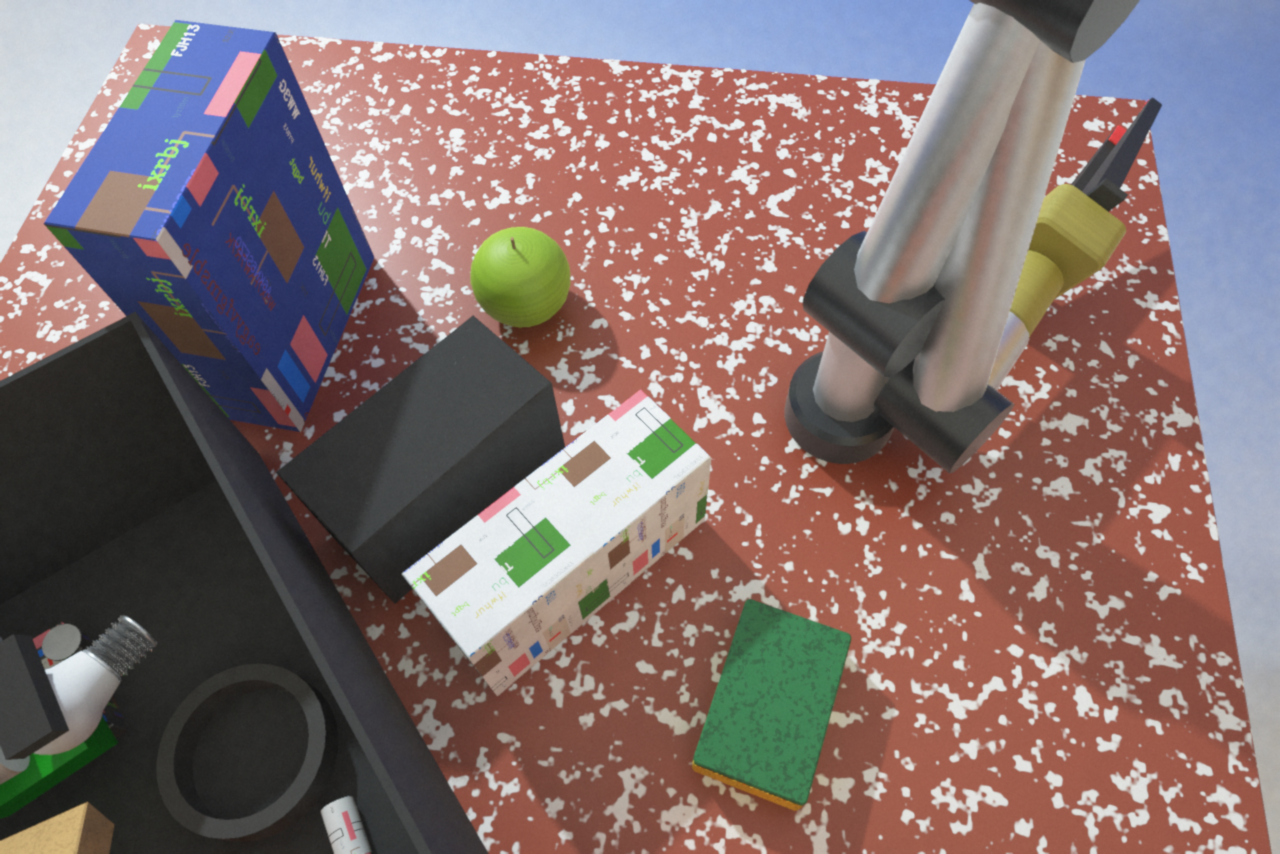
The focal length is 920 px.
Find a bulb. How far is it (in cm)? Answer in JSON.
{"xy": [94, 680], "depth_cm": 47.5}
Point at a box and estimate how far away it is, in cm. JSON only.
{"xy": [428, 453], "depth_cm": 53.4}
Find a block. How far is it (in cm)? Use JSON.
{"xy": [26, 700], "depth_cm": 44.3}
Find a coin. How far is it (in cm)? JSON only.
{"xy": [62, 642], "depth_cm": 54.7}
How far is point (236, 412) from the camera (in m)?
0.64
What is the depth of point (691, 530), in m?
0.60
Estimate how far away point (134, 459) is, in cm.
56.6
